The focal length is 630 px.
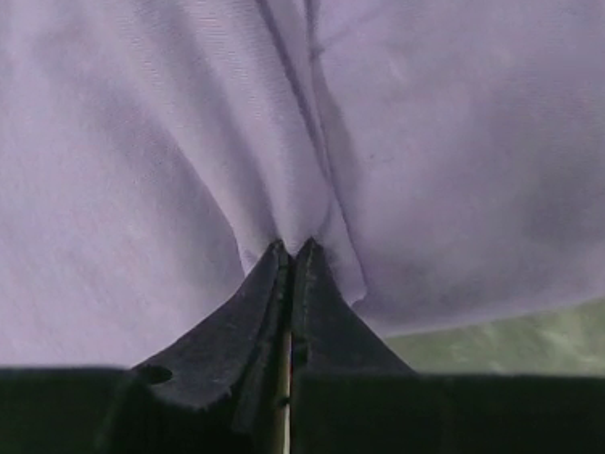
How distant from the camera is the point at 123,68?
131 mm

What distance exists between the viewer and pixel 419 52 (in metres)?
0.12

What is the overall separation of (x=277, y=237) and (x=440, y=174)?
38 mm

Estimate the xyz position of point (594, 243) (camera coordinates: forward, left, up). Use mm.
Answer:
(138, -65, -4)

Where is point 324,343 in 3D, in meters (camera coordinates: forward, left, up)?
(0.089, -0.003, -0.016)

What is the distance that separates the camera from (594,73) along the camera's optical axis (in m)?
0.12

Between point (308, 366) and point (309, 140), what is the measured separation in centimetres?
6.3

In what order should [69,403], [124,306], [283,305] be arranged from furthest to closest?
[124,306] → [283,305] → [69,403]

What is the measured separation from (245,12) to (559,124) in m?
0.07

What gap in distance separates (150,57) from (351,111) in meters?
0.04

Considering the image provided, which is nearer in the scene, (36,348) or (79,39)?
(79,39)

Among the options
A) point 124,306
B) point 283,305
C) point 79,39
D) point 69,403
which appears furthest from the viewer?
point 124,306

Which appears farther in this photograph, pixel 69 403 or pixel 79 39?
pixel 79 39

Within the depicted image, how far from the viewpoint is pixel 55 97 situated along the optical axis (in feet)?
0.45

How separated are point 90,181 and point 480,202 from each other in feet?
0.28

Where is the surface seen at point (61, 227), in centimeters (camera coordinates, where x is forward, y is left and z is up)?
(15.1, 5.7, 0.0)

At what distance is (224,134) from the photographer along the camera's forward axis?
0.13m

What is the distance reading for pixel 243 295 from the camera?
11.1cm

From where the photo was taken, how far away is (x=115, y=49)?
0.425ft

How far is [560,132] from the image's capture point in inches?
5.09

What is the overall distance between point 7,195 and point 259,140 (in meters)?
0.06

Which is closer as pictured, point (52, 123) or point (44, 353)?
point (52, 123)

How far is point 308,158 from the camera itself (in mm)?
134
